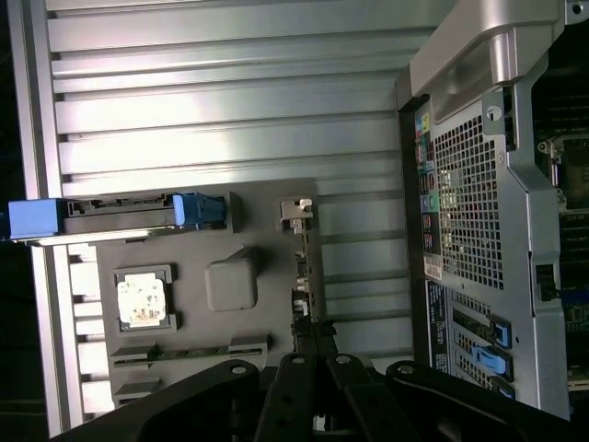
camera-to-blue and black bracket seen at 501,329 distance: 0.223 m.
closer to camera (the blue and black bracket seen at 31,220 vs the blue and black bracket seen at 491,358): The blue and black bracket seen at 31,220.
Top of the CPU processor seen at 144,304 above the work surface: 0.023 m.
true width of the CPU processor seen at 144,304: 0.048 m.
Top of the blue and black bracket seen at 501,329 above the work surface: 0.144 m.
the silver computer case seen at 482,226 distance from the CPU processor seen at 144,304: 0.292 m.
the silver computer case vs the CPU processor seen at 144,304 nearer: The silver computer case.
